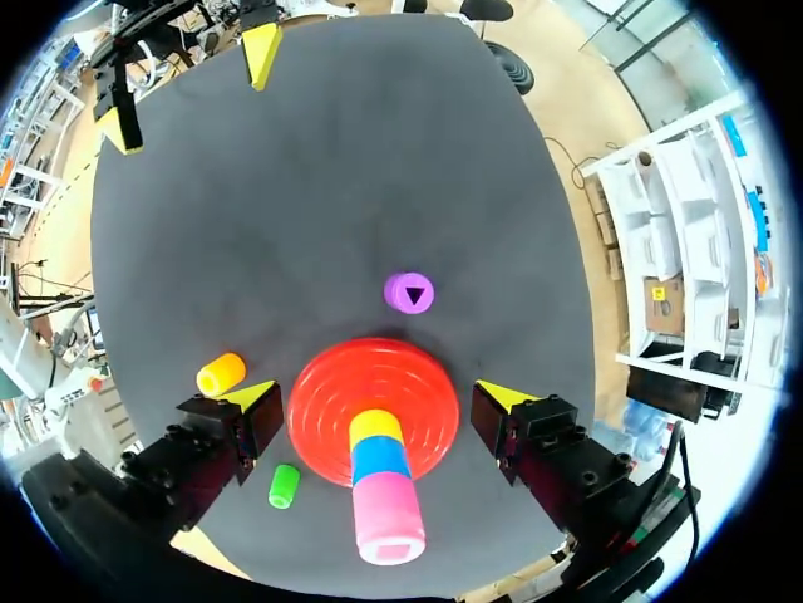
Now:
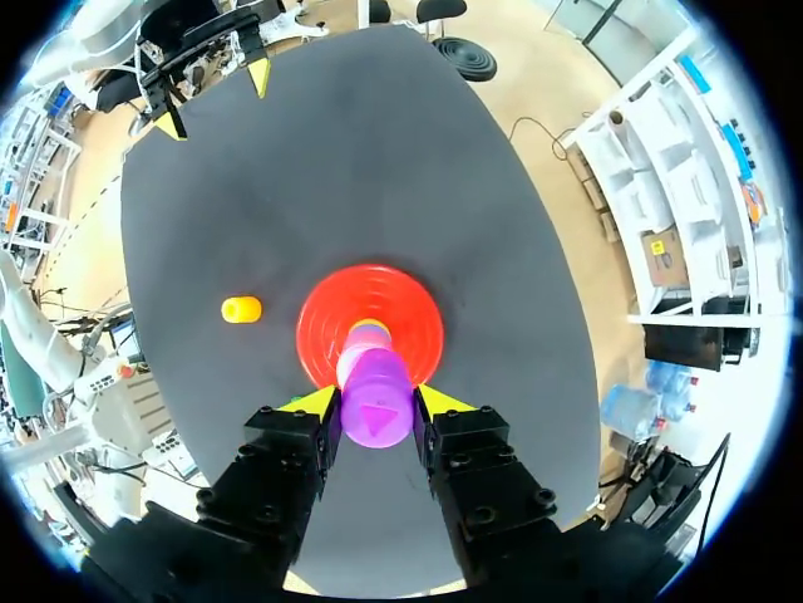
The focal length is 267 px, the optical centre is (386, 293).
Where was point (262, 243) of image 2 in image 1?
[248, 289]
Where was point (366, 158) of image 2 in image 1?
[395, 192]
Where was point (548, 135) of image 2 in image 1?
[570, 160]
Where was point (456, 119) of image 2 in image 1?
[509, 155]
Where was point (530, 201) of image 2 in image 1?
[573, 273]
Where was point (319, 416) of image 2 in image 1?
on the gripper
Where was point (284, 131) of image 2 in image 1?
[289, 133]
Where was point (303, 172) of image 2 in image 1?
[307, 198]
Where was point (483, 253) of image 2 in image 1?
[515, 334]
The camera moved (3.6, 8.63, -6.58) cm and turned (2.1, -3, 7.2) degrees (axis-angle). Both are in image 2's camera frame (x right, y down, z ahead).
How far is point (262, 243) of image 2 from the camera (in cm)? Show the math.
Same point in image 1: (248, 289)
Lens distortion: too large to triangulate
Depth ≈ 31.3 cm
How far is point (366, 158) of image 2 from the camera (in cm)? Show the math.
Same point in image 1: (395, 192)
Lens distortion: too large to triangulate
Depth ≈ 32.1 cm
